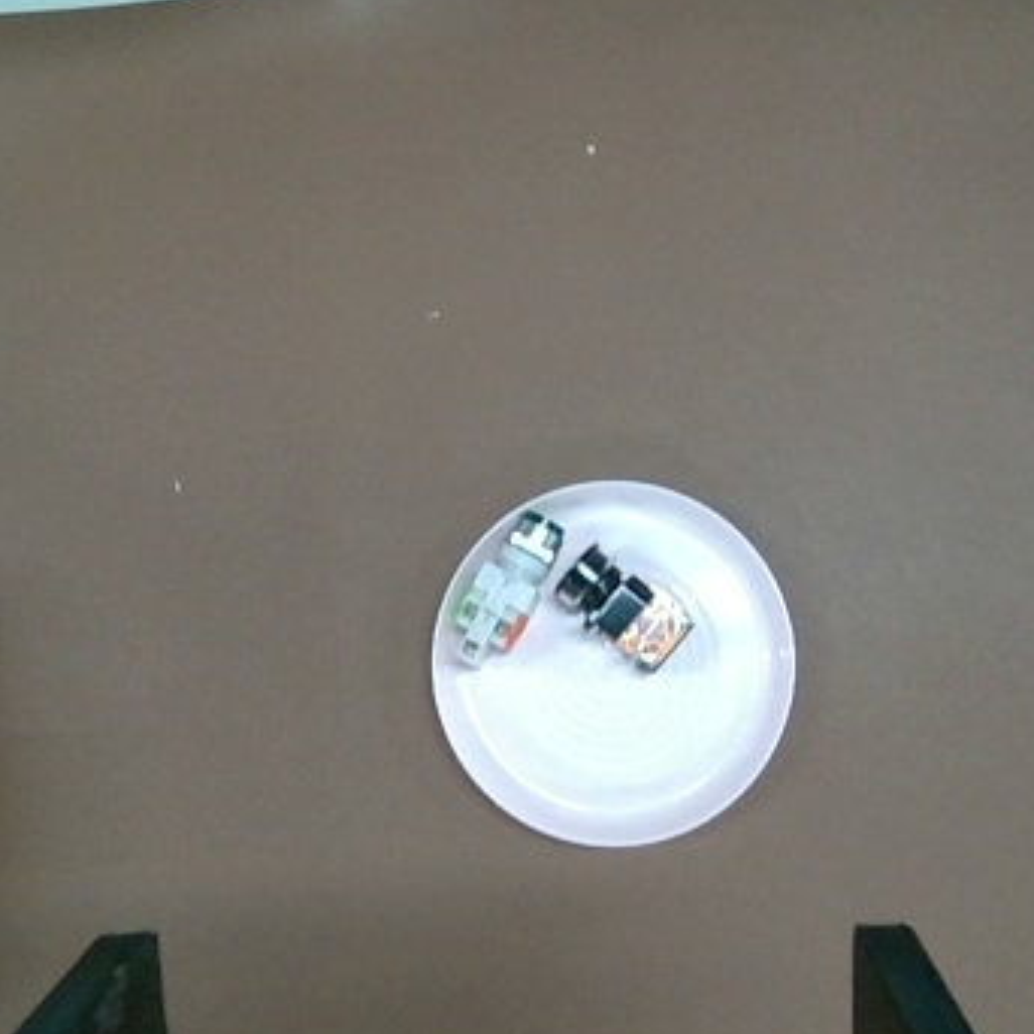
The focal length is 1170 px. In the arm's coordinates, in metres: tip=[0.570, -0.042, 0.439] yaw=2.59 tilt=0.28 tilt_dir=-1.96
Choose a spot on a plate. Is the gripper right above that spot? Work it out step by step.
Plate: pixel (609, 763)
Where the gripper would land: (598, 779)
Error right in the image ~ 0.006 m
Error up in the image ~ 0.008 m
Image right, in the arm's axes = (cos(yaw), sin(yaw)) = (cos(2.59), sin(2.59)) = (-0.852, 0.524)
Image up, in the arm's axes = (-sin(yaw), cos(yaw)) = (-0.524, -0.852)
Move = error right * image right + error up * image up = 0.006 * (-0.852, 0.524) + 0.008 * (-0.524, -0.852) = (-0.009, -0.004) m
Target = tip + move = (0.570, -0.042) + (-0.009, -0.004) = (0.561, -0.046) m
Length of the move = sqrt((-0.009)**2 + (-0.004)**2) = 0.010 m
Lined up (within 0.02 m)? 0.010 < 0.02, so yes
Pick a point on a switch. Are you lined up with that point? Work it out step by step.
Switch: pixel (633, 618)
Where the gripper would land: (598, 779)
Error right in the image ~ 0.019 m
Error up in the image ~ 0.081 m
Image right, in the arm's axes = (cos(yaw), sin(yaw)) = (cos(2.59), sin(2.59)) = (-0.852, 0.524)
Image up, in the arm's axes = (-sin(yaw), cos(yaw)) = (-0.524, -0.852)
Move = error right * image right + error up * image up = 0.019 * (-0.852, 0.524) + 0.081 * (-0.524, -0.852) = (-0.059, -0.059) m
Target = tip + move = (0.570, -0.042) + (-0.059, -0.059) = (0.511, -0.101) m
Length of the move = sqrt((-0.059)**2 + (-0.059)**2) = 0.083 m
Lined up (within 0.02 m)? 0.083 >= 0.02, so no
